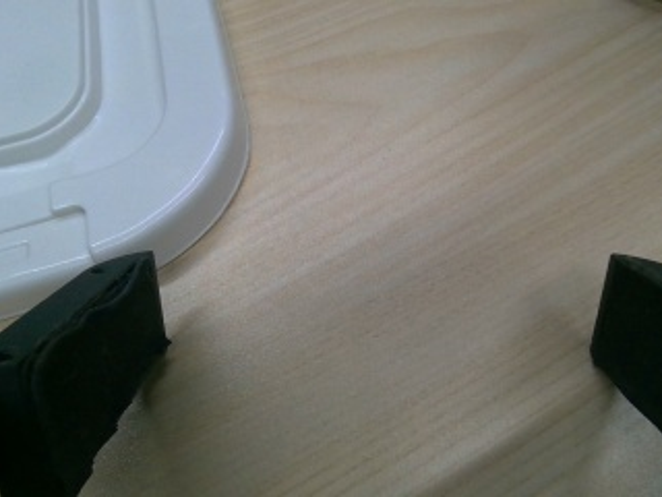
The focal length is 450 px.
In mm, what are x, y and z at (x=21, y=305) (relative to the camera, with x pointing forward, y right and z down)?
(99, -68, 13)

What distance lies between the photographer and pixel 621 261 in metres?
0.076

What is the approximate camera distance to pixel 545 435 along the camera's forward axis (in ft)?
0.294

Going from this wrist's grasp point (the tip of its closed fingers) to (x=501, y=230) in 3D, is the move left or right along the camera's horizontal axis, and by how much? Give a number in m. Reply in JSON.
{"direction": "right", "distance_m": 0.031}

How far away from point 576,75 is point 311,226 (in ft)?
0.306

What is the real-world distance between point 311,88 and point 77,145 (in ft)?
0.212

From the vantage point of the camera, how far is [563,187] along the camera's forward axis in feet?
0.379

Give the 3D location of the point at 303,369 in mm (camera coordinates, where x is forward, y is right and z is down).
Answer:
(97, -6, 26)

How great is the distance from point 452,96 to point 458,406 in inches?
3.38

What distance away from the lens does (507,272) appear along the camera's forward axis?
10.6 centimetres

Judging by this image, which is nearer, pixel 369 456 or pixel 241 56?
pixel 369 456

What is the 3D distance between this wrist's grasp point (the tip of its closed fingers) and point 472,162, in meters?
0.041

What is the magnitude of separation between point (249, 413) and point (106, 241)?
0.048 metres

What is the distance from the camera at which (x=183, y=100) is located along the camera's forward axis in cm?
11.4

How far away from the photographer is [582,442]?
0.089m

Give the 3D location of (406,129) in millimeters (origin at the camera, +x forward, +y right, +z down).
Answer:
(124, 21, -33)

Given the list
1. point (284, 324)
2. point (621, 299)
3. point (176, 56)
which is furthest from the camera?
point (176, 56)

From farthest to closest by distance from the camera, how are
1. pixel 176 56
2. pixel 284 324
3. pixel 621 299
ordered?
pixel 176 56
pixel 284 324
pixel 621 299

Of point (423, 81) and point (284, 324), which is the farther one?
point (423, 81)

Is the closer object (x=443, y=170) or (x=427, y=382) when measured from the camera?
(x=427, y=382)

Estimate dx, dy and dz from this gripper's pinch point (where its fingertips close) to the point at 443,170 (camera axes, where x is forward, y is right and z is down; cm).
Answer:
(0.5, 1.9, -2.8)

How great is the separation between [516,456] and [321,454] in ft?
0.127

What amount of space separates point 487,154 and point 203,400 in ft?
0.306

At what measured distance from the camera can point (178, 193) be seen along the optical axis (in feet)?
0.334

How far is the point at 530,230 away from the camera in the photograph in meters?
0.110

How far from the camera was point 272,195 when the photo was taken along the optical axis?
0.380 feet

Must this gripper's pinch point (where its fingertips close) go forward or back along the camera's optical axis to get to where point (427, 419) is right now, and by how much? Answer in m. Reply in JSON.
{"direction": "back", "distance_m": 0.022}
